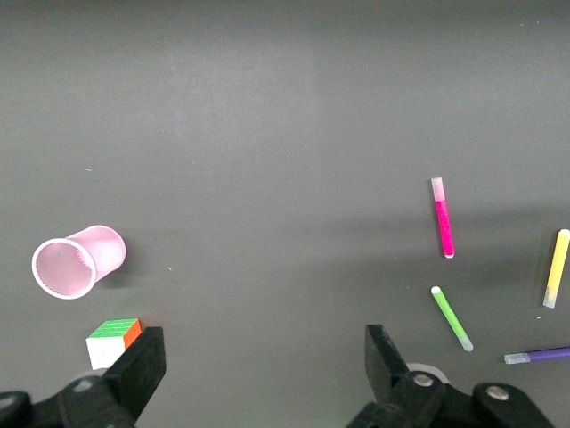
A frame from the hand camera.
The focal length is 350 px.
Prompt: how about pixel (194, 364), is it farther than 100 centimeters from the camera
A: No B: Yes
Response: A

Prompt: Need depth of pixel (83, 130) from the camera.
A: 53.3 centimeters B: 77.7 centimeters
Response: A

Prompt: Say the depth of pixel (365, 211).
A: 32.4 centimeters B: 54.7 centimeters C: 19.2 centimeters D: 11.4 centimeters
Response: B

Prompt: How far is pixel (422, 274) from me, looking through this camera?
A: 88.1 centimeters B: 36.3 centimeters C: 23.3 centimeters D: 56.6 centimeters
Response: D

